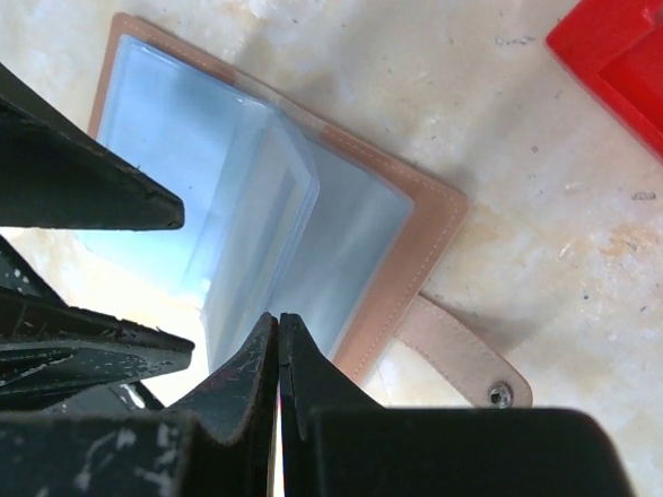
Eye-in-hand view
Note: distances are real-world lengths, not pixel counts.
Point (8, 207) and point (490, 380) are seventeen centimetres apart.
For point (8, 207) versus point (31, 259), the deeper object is point (31, 259).
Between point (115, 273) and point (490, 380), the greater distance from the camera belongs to point (115, 273).
